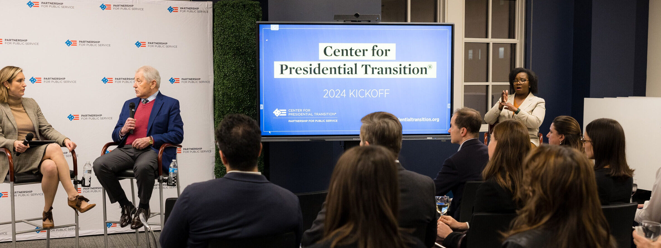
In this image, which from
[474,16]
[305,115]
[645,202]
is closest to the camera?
[645,202]

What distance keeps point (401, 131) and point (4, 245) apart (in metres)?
3.91

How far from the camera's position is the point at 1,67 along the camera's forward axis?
4248 mm

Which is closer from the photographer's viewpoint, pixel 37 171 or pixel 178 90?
pixel 37 171

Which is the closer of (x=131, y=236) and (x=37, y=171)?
(x=37, y=171)

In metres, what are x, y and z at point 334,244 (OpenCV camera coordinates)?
(0.01, 0.29, 1.20)

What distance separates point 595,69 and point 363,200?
5.46 meters

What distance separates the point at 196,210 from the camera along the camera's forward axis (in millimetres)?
1693

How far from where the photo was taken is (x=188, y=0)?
4.96m

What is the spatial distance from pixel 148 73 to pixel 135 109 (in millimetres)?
318

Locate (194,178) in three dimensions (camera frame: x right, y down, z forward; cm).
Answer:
(-133, 53, 489)

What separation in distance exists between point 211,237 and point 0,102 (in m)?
2.98

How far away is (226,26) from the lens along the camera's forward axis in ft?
15.0

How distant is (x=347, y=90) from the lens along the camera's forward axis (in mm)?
4328

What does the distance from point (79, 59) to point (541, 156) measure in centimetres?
419

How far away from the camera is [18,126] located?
149 inches

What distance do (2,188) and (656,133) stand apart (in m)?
6.07

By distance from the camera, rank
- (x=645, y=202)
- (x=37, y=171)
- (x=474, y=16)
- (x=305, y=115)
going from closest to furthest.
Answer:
(x=645, y=202) < (x=37, y=171) < (x=305, y=115) < (x=474, y=16)

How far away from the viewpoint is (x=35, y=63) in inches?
170

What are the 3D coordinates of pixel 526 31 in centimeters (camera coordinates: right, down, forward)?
(228, -107, 593)

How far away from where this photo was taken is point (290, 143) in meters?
4.97

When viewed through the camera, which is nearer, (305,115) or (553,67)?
(305,115)

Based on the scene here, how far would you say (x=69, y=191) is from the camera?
366cm
